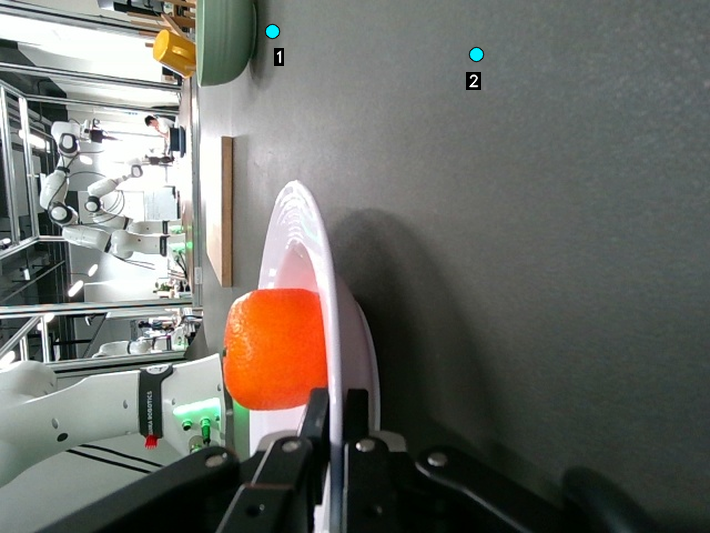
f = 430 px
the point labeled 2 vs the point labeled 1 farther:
The point labeled 1.
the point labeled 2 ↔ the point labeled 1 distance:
32 centimetres.
